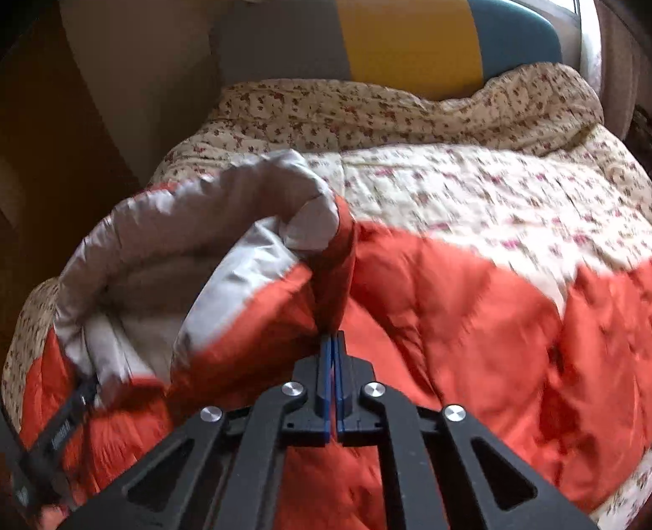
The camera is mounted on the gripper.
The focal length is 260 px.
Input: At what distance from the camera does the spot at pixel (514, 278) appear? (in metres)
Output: Approximately 0.149 m
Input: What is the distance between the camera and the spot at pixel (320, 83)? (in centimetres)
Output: Approximately 54.5 cm
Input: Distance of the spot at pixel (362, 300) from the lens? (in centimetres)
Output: Approximately 15.6 cm
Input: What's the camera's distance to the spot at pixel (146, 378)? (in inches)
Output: Approximately 5.6 in
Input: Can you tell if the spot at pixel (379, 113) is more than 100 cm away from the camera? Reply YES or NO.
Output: NO
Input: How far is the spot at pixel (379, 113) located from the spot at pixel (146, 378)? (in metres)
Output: Approximately 0.691 m
